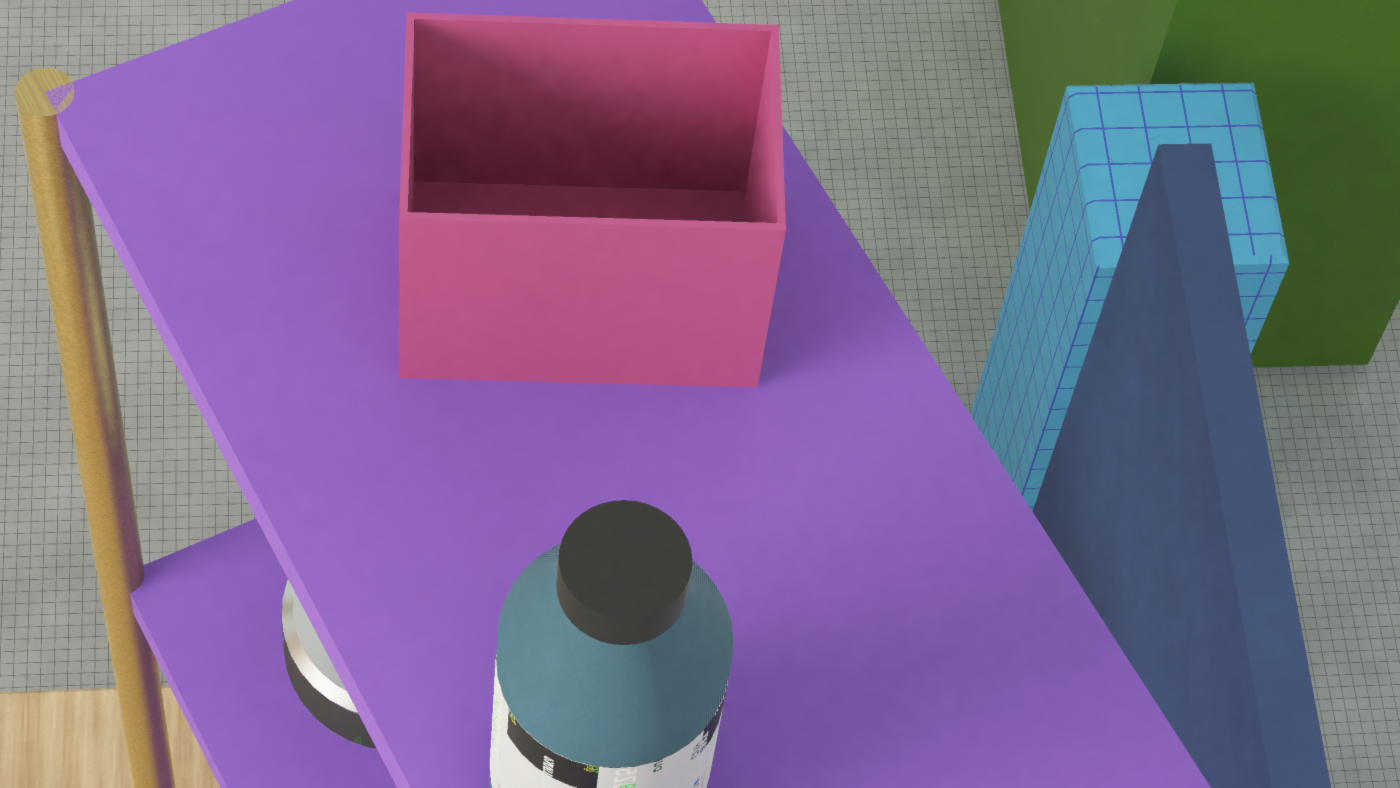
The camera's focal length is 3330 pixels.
The z-distance from the camera to the bin at [589, 157] is 93 cm.
Out of the spot at pixel [666, 130] and the spot at pixel [1216, 770], closest to the camera is the spot at pixel [666, 130].
The bottle at [611, 660] is at a depth of 75 cm.
